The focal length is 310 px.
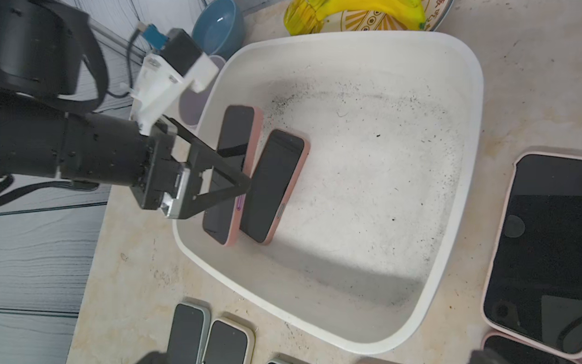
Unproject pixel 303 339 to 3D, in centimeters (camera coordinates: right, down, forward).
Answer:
(1.7, 17.1, 36.7)

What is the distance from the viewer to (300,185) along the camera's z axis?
1.355 ft

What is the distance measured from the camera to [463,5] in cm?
33.8

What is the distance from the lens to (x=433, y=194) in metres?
0.308

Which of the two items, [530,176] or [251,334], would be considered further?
[251,334]

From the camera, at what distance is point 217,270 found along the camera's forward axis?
37.6 centimetres

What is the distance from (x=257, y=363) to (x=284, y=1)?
51.5 centimetres

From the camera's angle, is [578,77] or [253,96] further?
[253,96]

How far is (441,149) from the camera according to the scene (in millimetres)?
313

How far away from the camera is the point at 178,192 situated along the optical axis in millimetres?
276

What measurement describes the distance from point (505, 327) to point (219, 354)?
1.114 ft

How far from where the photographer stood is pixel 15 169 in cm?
22.8

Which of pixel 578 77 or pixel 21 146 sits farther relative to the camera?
pixel 578 77

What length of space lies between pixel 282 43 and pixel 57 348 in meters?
0.742

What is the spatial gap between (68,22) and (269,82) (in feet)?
0.882

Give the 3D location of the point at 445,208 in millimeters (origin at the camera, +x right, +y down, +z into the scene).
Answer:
(156, 25, 298)

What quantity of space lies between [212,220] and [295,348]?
0.556 ft

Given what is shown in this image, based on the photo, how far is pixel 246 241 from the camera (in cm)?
43.0

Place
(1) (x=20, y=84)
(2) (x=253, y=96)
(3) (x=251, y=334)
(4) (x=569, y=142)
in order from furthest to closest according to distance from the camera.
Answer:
(2) (x=253, y=96)
(3) (x=251, y=334)
(4) (x=569, y=142)
(1) (x=20, y=84)

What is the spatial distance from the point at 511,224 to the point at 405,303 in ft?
0.389

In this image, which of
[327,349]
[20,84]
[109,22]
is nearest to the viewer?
[20,84]

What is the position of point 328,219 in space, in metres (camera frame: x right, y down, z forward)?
(0.048, 0.042, 0.376)

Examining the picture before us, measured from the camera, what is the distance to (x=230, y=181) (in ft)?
1.020
